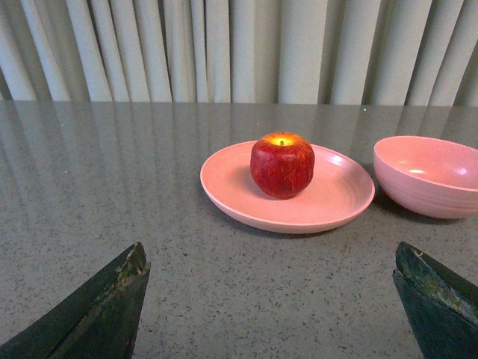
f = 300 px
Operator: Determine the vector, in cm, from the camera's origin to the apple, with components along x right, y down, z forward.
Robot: (4.4, -2.7, 30.2)
